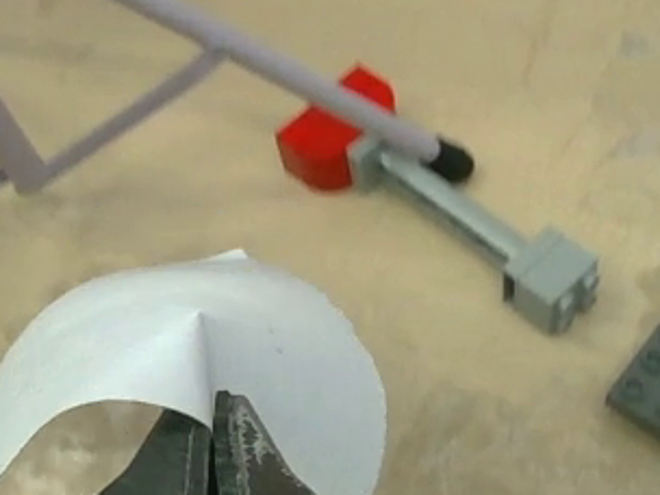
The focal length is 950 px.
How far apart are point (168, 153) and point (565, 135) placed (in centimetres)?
22.3

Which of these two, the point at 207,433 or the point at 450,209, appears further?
the point at 450,209

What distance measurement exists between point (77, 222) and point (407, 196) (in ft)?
0.620

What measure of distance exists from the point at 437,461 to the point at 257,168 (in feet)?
0.659

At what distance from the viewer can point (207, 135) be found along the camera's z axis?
56.0 centimetres

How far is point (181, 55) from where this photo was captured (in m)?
0.602

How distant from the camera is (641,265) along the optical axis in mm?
473

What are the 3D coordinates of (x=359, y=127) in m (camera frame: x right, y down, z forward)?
(0.013, -0.059, 0.477)

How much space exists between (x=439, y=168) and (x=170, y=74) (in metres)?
0.195

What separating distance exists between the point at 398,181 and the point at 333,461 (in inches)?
13.34

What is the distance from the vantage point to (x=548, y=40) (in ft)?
1.848

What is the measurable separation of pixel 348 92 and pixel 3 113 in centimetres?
17.0

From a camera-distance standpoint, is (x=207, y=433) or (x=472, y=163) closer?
(x=207, y=433)

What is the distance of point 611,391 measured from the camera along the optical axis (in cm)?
41.9

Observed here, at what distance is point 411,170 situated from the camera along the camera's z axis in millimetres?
495

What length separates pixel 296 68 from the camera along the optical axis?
0.445 meters

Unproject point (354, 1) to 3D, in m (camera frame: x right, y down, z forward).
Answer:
(0.013, -0.154, 0.605)

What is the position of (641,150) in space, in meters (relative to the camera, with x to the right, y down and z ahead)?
(0.159, -0.049, 0.510)

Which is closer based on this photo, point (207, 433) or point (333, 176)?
point (207, 433)

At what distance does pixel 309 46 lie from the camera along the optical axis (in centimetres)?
58.8

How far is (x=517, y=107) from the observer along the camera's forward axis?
21.21 inches
